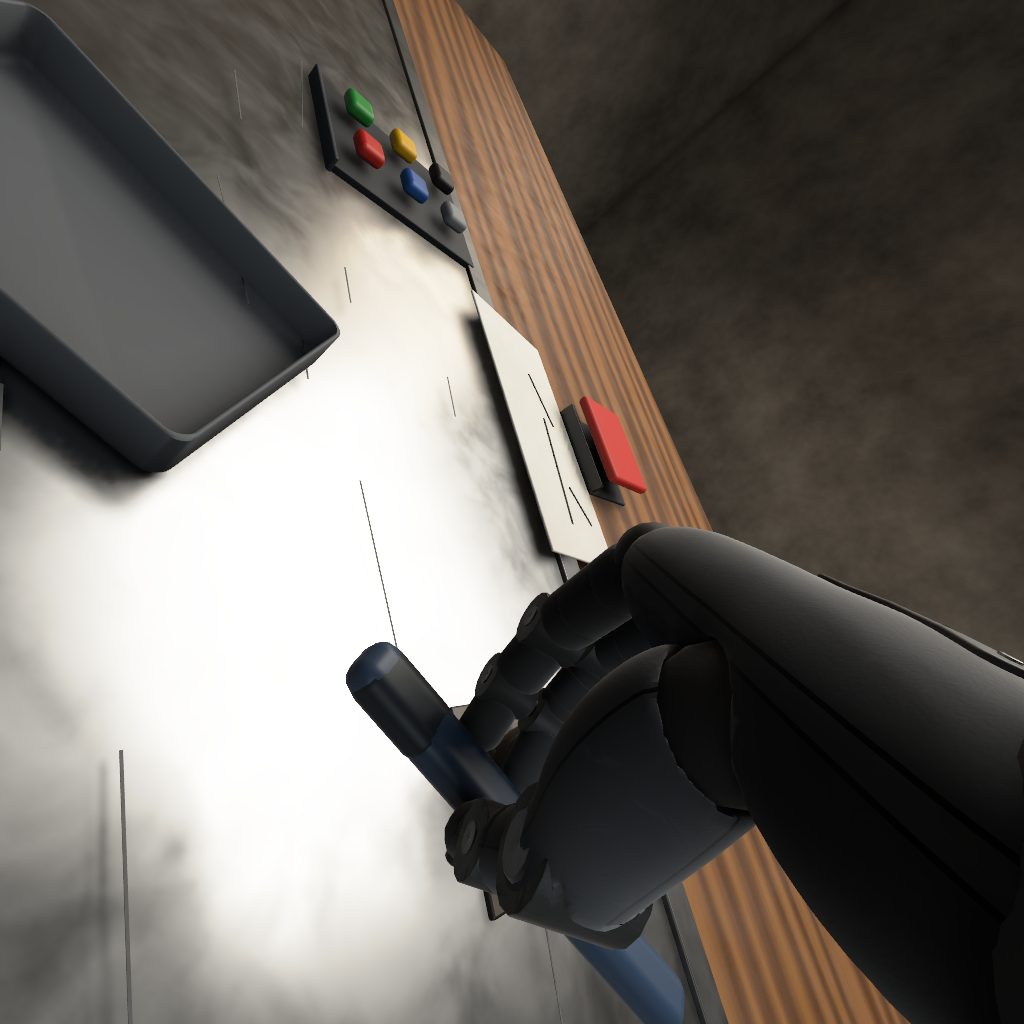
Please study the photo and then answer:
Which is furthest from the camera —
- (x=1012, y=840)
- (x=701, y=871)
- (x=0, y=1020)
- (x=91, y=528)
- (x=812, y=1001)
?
(x=812, y=1001)

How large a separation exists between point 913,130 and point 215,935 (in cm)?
301.5

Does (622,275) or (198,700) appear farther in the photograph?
(622,275)

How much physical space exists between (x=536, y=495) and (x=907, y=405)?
6.819ft

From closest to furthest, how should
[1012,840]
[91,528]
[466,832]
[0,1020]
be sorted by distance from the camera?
1. [1012,840]
2. [466,832]
3. [0,1020]
4. [91,528]

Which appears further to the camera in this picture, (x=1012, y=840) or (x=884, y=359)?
(x=884, y=359)

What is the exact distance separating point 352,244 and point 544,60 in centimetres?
242.7

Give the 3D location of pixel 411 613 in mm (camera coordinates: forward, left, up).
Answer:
(344, 63, -64)

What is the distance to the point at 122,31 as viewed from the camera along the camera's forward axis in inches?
15.17

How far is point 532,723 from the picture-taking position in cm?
17.6

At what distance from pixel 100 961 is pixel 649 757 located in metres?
0.210

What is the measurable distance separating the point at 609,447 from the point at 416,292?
276mm

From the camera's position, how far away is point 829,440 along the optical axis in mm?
2125

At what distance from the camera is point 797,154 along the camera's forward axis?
2383 mm

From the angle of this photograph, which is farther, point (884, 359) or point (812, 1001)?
point (884, 359)

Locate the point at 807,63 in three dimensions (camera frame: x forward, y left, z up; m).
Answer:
(2.420, -1.310, 1.988)

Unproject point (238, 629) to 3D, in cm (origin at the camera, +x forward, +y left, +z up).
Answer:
(25.7, 12.9, -5.5)

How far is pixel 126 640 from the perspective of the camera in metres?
0.221

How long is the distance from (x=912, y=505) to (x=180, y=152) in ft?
7.444

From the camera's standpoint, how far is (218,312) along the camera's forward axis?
332mm

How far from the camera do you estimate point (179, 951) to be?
0.191 metres

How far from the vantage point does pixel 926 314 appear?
6.531 feet

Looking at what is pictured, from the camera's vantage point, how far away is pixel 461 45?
1254mm
